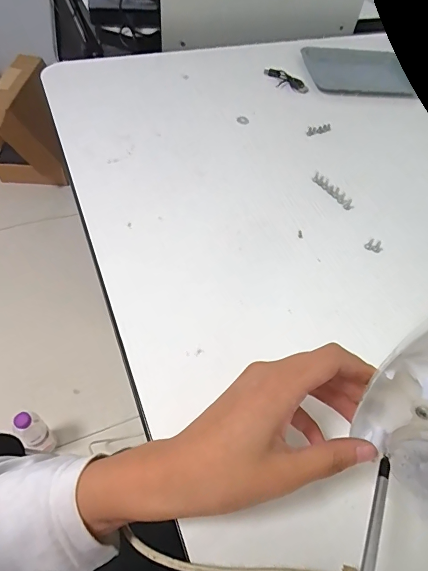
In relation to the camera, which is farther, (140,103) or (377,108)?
(377,108)

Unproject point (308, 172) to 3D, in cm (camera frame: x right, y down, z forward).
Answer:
(10.8, -13.0, 42.7)

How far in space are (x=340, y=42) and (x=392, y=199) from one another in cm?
40.2

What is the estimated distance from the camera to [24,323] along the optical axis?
1580mm

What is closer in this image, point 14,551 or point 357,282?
point 14,551

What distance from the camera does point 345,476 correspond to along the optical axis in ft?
0.798

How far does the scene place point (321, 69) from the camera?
1.996 ft

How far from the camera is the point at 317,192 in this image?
0.409 m

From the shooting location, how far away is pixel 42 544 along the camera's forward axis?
207mm

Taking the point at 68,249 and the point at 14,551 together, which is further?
the point at 68,249

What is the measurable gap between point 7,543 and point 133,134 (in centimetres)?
39.7

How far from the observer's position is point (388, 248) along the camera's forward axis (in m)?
0.369

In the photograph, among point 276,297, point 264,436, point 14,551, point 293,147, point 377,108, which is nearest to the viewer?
point 264,436

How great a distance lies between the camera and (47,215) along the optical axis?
1.377m

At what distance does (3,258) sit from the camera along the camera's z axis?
4.453 feet

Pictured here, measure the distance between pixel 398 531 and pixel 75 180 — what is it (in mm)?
396

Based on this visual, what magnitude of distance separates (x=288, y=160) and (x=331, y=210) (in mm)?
87

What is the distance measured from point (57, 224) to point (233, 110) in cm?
109.5

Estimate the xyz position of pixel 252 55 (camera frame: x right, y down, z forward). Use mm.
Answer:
(61, -361, 584)

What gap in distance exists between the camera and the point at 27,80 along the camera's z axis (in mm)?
1207

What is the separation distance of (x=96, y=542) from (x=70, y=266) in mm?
1426

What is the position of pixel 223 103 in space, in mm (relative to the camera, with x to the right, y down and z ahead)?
(12, -240, 489)

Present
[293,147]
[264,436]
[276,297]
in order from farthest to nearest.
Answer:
[293,147] → [276,297] → [264,436]
